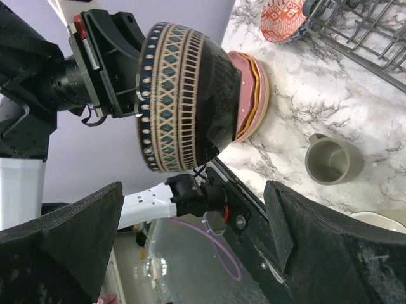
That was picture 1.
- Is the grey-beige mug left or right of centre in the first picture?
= right
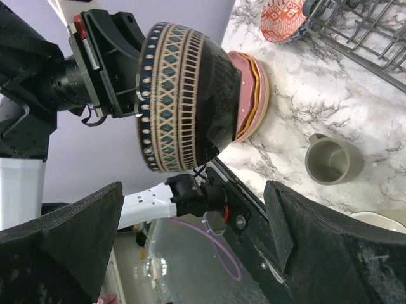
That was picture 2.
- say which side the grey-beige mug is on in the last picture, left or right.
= right
